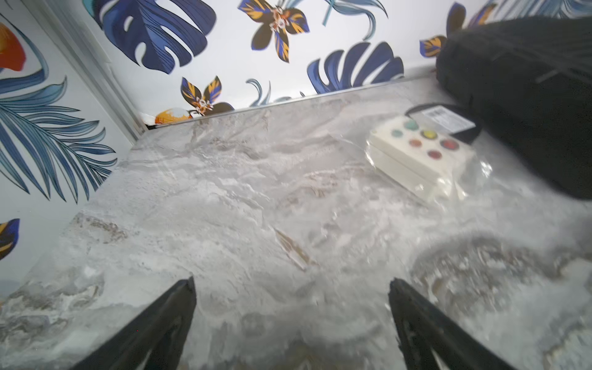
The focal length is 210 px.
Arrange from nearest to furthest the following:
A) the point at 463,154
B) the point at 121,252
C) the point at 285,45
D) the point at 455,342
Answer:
the point at 455,342 → the point at 463,154 → the point at 121,252 → the point at 285,45

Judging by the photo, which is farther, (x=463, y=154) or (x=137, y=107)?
(x=137, y=107)

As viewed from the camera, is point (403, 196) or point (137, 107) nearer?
point (403, 196)

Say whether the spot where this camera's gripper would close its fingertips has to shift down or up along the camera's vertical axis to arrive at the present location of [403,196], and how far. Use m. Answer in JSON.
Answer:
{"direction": "up", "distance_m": 0.030}

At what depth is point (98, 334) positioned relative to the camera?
167mm

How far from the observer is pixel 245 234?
0.693 feet

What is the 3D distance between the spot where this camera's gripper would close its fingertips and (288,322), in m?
0.08

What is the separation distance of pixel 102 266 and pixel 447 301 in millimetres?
309

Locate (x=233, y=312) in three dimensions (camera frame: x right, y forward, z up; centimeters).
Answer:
(-4.6, 16.3, -10.1)

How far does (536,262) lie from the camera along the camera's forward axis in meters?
0.15

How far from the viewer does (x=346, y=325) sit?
0.14 meters

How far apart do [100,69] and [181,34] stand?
162mm

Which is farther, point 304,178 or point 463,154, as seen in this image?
point 304,178

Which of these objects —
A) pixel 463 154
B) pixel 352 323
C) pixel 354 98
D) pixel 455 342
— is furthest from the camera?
pixel 354 98

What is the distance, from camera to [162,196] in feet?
0.90

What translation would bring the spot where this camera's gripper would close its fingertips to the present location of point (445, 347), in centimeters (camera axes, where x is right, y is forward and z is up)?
(4.8, -3.1, 0.0)

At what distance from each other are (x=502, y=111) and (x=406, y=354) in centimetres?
27.3

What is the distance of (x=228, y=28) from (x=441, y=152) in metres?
0.39

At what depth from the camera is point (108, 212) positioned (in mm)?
267

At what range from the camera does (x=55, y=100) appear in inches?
12.24

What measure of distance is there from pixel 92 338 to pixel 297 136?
29.1 centimetres

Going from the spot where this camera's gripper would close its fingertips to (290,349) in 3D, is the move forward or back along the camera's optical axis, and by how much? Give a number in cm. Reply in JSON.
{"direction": "forward", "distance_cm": 4.5}

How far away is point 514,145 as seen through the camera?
22.3 cm

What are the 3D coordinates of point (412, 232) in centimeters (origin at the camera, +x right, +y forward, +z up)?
(10.8, 18.4, -4.8)

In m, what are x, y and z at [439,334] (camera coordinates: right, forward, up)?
(0.048, 0.067, -0.048)

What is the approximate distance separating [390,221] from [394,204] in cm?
2.1

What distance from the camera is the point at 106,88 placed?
1.265 ft
